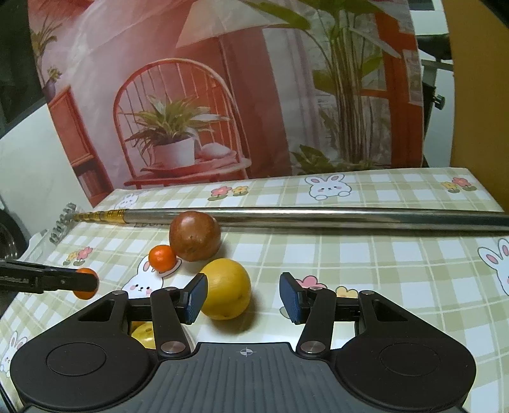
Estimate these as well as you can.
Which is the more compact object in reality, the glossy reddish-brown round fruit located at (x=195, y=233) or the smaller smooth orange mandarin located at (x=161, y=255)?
The smaller smooth orange mandarin.

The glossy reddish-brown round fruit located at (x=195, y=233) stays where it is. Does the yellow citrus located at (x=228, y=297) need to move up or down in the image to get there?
Up.

